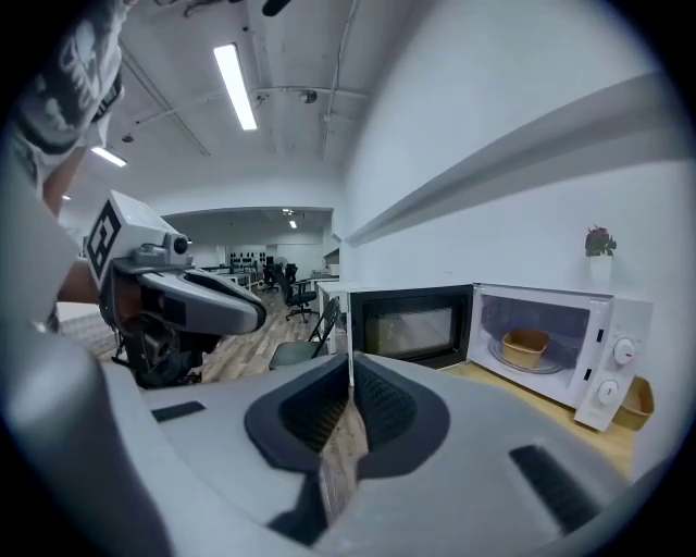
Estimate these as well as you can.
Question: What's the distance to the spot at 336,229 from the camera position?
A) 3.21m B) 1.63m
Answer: A)

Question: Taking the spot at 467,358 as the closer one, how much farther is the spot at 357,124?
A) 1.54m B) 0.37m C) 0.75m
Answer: A)

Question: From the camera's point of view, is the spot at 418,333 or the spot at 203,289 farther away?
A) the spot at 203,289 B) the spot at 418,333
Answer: B)

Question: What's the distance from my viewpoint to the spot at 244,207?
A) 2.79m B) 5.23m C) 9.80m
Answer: A)

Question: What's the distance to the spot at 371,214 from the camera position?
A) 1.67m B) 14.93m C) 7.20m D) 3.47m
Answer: A)

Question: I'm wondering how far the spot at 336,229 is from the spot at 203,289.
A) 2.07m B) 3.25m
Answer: B)

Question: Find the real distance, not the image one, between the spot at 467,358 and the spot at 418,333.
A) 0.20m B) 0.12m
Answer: A)

